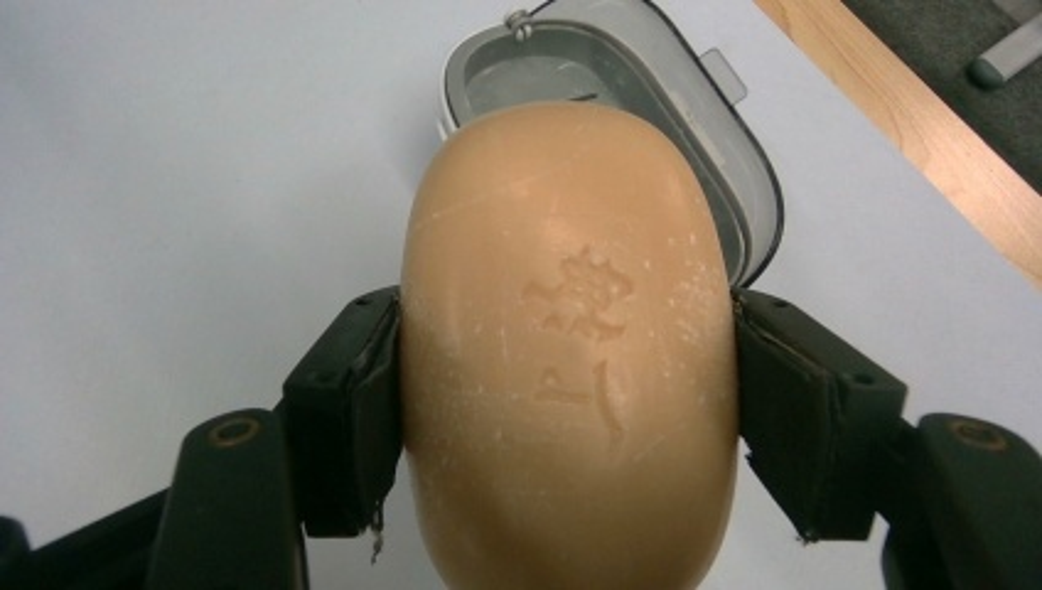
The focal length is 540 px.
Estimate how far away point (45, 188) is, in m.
0.214
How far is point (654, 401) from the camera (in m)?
0.074
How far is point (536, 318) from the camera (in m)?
0.075
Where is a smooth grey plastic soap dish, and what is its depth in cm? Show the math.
Position in the image: (686, 94)
Edge pixels: (477, 34), (778, 186)
Size in the image = √((778 − 477)² + (186 − 34)²) = 337 px
Real size ≈ 11.8 cm
Distance = focal length × real size ÷ size in the image = 540 × 11.8 ÷ 337 = 18.9 cm
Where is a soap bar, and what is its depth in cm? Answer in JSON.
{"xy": [571, 342], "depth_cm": 7.4}
